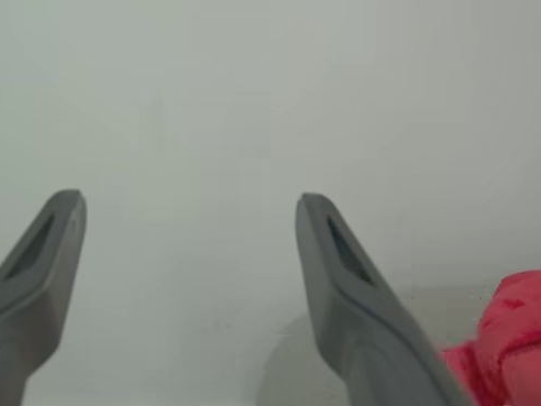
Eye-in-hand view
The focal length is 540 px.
From the surface at x=153, y=398, how far is the surface at x=272, y=200? Use cm.
approx. 32.2 cm
How far would I have to move to get from the surface at x=356, y=288 to the surface at x=200, y=18 in a straight line? Use cm.
approx. 46.2 cm
What's the camera's distance to the surface at x=162, y=185? Use cm.
approx. 57.1 cm
Tell me which of the surface at x=3, y=58 and the surface at x=153, y=398 sits nearer to the lens.
the surface at x=3, y=58
From the camera, how far is the surface at x=272, y=200? Use cm.
approx. 58.4 cm
What depth would a depth sensor at the camera report for the surface at x=479, y=98? Use cm.
approx. 54.3 cm
From this vantage point, how far off is the surface at x=200, y=18? Use cm.
approx. 50.1 cm
How far back from the lens is the surface at x=356, y=288? Use cm.
approx. 8.8 cm
